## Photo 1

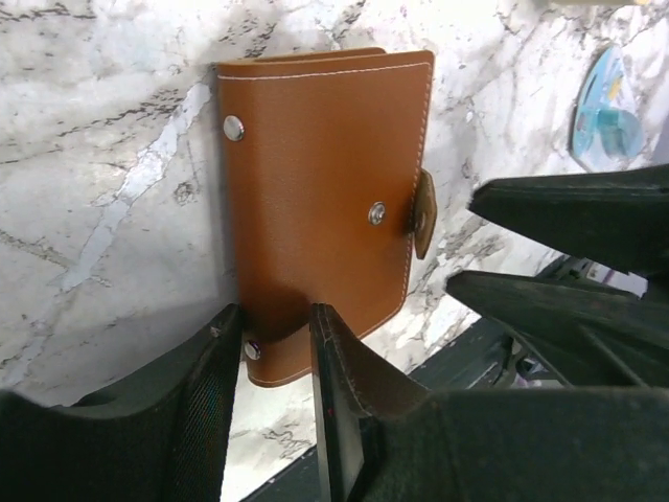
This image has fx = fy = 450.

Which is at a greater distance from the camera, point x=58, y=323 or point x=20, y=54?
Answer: Point x=58, y=323.
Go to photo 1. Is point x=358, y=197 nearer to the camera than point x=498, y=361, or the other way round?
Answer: Point x=358, y=197.
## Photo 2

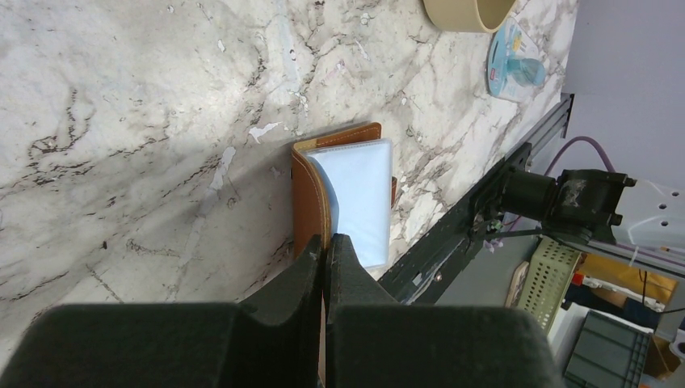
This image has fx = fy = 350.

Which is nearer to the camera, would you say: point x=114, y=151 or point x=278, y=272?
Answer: Point x=114, y=151.
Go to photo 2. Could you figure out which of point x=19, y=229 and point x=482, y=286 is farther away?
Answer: Point x=482, y=286.
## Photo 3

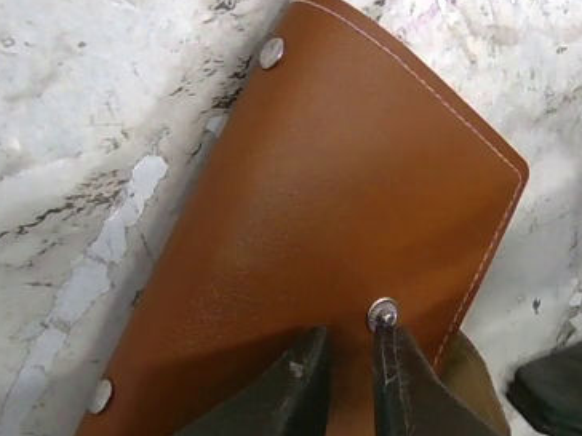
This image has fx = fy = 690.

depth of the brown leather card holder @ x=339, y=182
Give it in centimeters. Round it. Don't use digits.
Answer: Fourteen centimetres.
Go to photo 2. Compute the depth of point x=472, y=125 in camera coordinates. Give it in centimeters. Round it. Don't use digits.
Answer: Thirty-eight centimetres.
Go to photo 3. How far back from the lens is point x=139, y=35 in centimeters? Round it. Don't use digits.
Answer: Thirteen centimetres.
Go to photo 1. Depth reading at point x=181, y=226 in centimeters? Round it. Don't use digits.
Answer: Thirteen centimetres.
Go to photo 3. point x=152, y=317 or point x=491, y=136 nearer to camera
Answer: Point x=152, y=317.
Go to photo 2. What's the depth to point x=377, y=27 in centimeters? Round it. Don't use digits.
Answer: Twenty-two centimetres.
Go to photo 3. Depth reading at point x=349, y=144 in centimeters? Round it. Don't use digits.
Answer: Fourteen centimetres.
